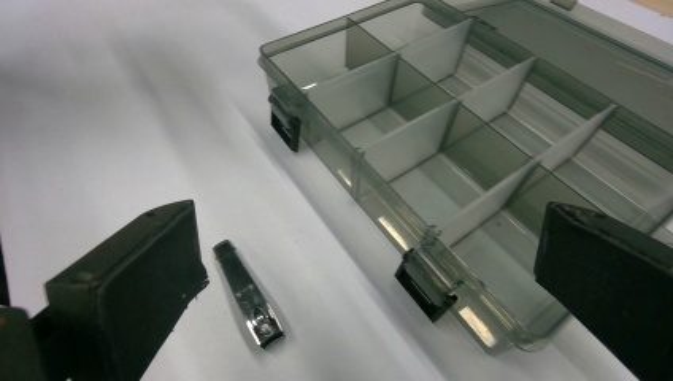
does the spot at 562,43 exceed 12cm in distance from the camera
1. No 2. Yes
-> 2
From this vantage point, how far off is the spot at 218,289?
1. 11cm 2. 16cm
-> 2
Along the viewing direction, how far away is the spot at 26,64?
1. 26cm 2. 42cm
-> 1
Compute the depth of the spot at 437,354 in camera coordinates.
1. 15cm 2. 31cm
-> 1
